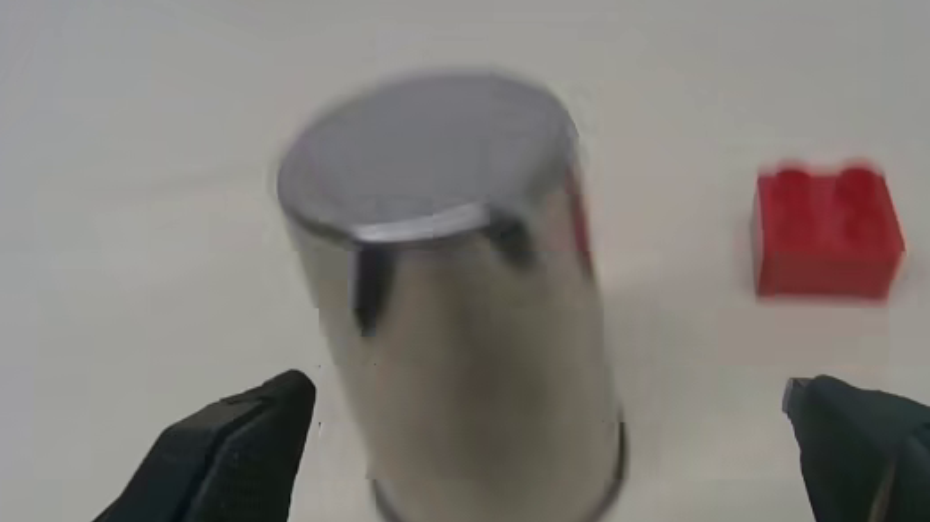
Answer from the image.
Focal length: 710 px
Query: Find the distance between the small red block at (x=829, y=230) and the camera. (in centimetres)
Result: 17.6 cm
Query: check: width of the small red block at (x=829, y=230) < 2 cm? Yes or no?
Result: no
